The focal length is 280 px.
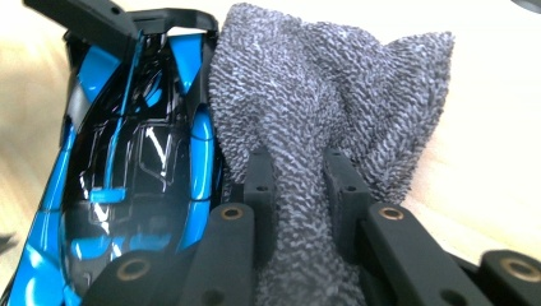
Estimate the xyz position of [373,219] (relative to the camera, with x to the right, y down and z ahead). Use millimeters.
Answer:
(24, 16, 64)

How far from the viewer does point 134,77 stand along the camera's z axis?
112 mm

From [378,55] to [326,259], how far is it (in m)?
0.071

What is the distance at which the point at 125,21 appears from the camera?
0.110 meters

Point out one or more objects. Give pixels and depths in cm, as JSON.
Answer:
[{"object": "cloth", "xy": [319, 103], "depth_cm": 9.1}]

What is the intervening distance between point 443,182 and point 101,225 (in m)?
0.135

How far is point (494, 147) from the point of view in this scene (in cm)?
12.7

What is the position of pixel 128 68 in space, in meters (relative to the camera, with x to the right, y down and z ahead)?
(-0.059, -0.035, 0.115)

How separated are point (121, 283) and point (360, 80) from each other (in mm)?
88

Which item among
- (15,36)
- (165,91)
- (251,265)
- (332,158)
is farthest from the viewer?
(15,36)

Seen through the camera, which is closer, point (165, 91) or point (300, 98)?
point (300, 98)

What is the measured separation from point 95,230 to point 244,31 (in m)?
0.085

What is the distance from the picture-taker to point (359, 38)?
9.8cm

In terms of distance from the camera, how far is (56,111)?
14.4 centimetres

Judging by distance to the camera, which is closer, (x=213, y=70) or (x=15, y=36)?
(x=213, y=70)

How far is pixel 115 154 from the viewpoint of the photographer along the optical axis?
9.3cm

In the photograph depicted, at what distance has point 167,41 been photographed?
121 millimetres

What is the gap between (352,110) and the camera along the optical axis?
9.3 cm
